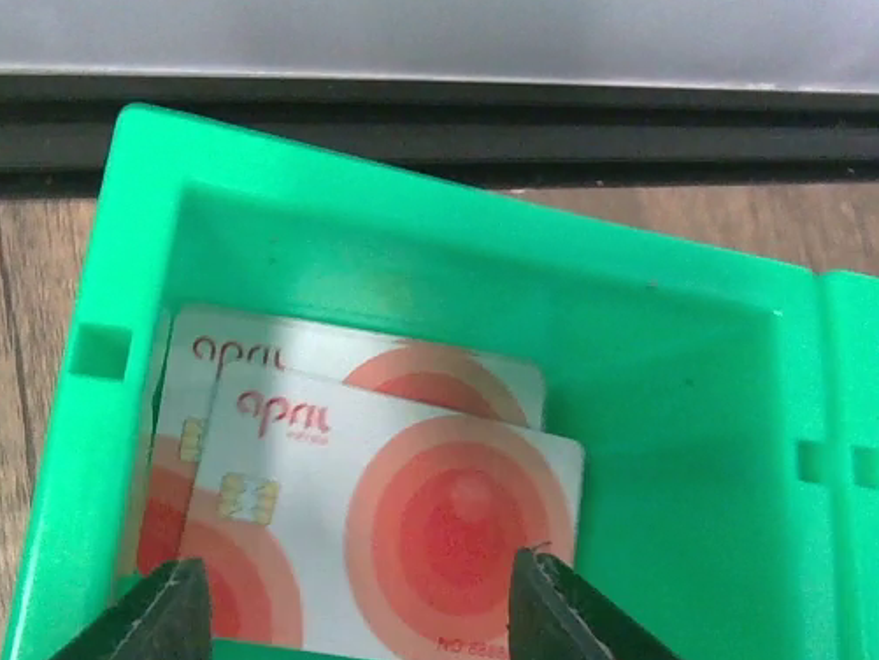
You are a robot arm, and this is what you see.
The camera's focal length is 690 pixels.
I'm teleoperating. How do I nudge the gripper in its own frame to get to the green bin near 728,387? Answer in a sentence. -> The TCP reaches the green bin near 728,387 after a tool-frame translation of 0.068 metres right, 0.012 metres up and 0.040 metres forward.
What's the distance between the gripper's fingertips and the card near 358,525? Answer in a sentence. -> The straight-line distance between the gripper tips and the card near 358,525 is 0.051 metres.
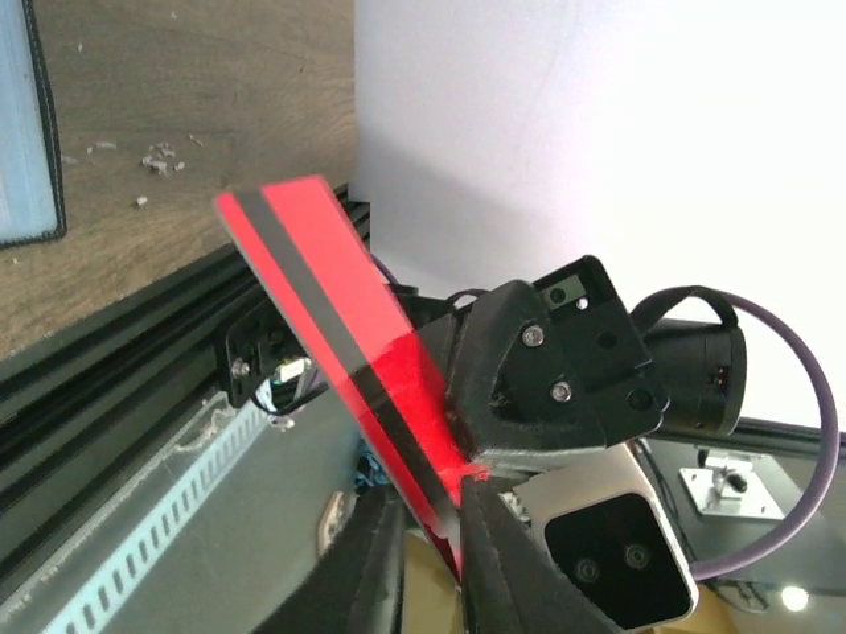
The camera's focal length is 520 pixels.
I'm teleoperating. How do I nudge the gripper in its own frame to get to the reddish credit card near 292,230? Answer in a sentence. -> The TCP reaches the reddish credit card near 292,230 after a tool-frame translation of 0.028 metres left, 0.044 metres up and 0.031 metres forward.
